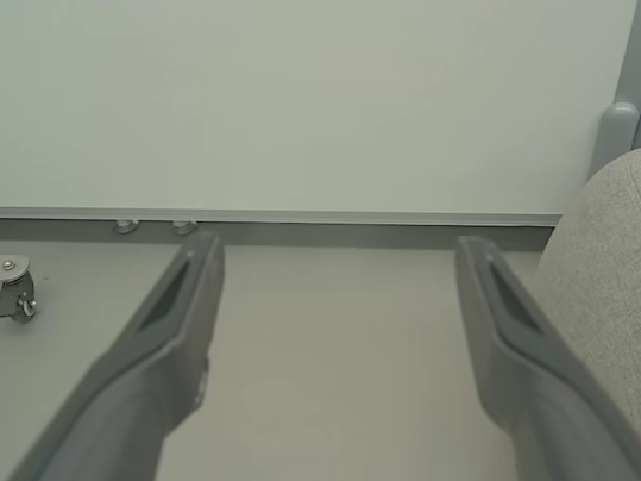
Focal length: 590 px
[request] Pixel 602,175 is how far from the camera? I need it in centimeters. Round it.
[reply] 42 cm
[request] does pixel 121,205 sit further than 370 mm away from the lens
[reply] yes
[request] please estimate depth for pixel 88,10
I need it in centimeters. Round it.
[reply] 63 cm
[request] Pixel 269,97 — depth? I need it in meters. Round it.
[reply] 0.68 m
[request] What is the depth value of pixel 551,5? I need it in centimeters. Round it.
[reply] 58 cm
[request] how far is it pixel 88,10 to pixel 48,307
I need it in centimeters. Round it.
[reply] 40 cm
